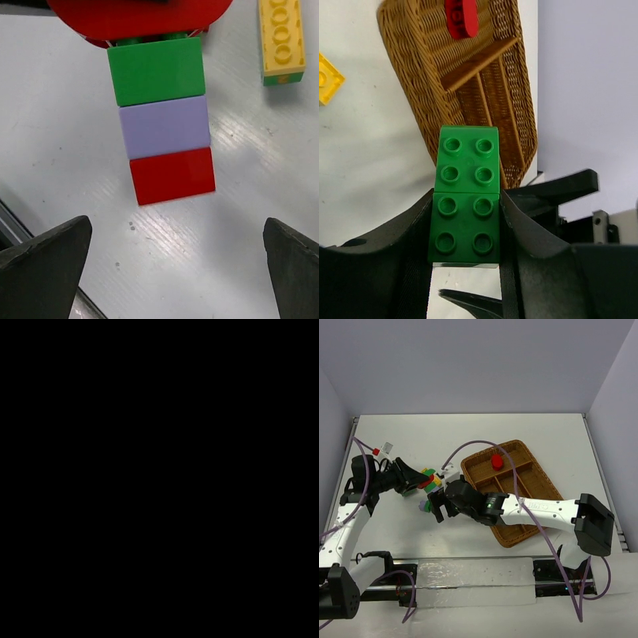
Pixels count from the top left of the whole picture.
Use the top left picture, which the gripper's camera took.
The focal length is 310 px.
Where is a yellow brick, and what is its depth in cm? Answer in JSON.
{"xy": [281, 39], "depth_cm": 24.3}
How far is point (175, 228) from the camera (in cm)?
29.8
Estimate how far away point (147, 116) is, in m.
0.108
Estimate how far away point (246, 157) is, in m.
0.289
